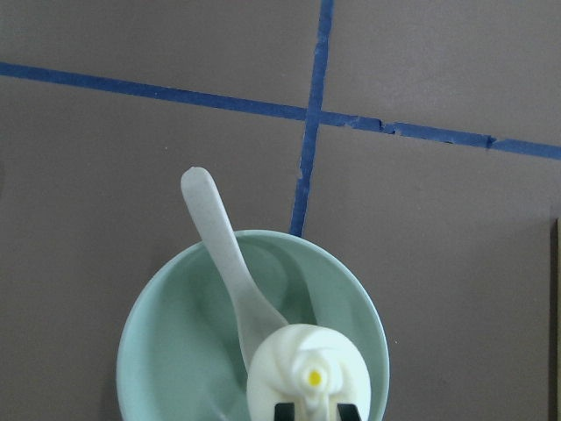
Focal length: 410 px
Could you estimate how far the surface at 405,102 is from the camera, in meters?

I'd estimate 0.290 meters.

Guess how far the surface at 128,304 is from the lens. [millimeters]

Maybe 258 millimeters.

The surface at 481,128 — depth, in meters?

It's 0.288 meters away.

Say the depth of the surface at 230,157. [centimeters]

It's about 27.9 centimeters away.

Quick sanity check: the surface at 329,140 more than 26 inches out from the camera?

no

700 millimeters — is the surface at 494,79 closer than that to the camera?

yes

